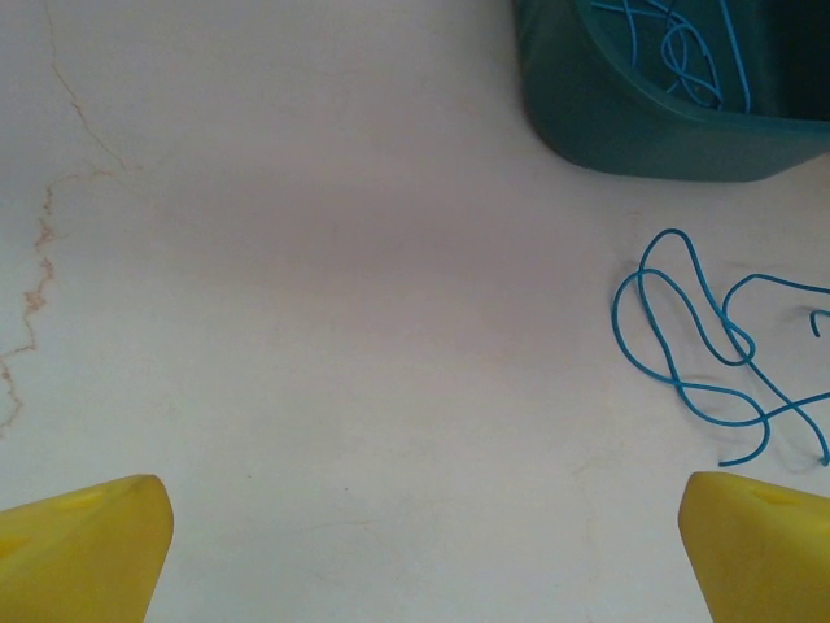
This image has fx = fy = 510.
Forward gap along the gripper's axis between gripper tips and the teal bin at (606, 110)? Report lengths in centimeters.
~12.6 centimeters.
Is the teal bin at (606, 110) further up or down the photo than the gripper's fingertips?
Up.
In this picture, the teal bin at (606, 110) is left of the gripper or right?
Right.
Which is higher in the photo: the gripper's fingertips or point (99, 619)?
The gripper's fingertips.
